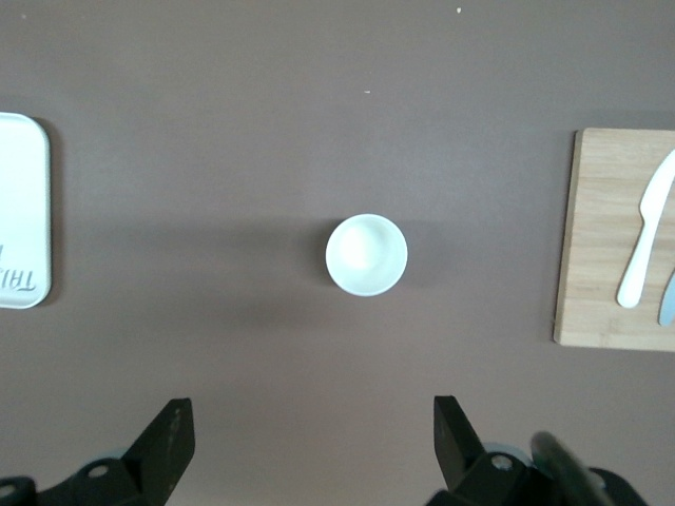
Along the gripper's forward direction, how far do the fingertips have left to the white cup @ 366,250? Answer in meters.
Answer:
0.281 m
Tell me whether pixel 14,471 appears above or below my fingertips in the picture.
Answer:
Below
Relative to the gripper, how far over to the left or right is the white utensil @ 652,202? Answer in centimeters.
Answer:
34.5 cm right
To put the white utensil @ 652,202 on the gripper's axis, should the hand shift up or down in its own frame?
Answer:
Up
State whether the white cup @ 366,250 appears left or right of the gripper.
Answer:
Right
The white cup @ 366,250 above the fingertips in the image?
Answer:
Yes
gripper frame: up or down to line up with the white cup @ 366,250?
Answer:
Up
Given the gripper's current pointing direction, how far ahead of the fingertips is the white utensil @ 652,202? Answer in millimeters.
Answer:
273 mm
